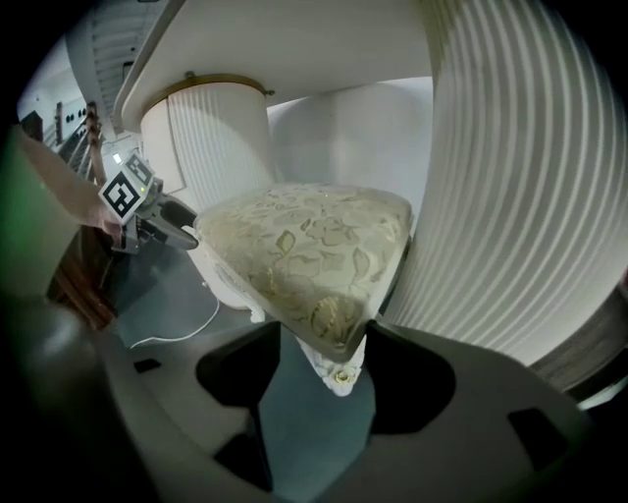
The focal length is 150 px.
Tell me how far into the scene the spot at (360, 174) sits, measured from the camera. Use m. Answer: 0.474 m.
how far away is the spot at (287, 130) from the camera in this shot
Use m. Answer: Somewhere near 0.480 m.
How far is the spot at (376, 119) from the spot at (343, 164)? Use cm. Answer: Just about 18.7 cm.
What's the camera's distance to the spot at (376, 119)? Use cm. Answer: 34.0 cm or so.
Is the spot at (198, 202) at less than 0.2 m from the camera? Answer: No
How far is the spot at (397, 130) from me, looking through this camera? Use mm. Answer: Estimated at 327 mm.
